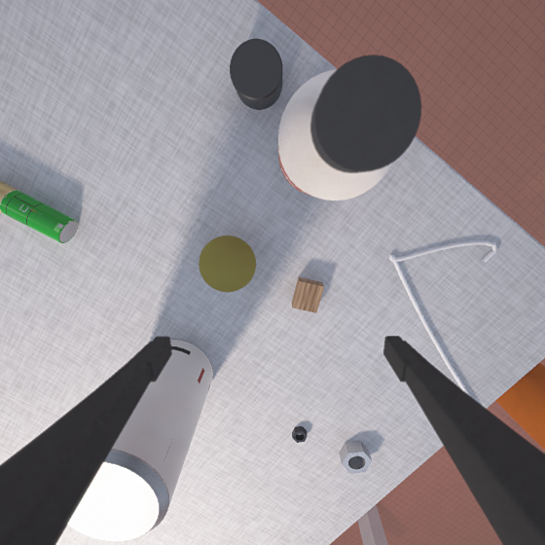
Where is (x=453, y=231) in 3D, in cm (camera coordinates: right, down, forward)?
(14.3, -3.3, 23.5)

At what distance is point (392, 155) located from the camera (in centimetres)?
8.7

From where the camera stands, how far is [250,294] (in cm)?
25.4

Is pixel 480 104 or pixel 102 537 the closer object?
pixel 102 537

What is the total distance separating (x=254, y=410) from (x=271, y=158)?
230mm

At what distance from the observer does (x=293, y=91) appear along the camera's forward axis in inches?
8.24

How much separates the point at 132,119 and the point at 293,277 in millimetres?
170

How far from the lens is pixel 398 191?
227 mm

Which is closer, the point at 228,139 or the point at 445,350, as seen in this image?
the point at 228,139

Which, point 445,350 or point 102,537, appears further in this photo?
point 445,350

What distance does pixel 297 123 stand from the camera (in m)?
0.11

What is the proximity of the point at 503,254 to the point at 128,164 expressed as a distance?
0.30 metres

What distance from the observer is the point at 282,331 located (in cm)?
26.3

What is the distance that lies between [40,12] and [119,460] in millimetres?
286

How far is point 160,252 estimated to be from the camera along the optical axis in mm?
245

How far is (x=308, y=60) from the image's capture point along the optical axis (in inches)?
8.02

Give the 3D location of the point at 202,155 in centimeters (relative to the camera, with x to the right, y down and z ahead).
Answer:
(-5.2, -8.8, 22.3)

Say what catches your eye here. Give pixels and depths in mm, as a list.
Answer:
- bottle (348, 127): 85 mm
- nut (299, 431): 286 mm
- can (148, 452): 162 mm
- ball (227, 264): 203 mm
- cylinder (257, 73): 183 mm
- block (308, 295): 241 mm
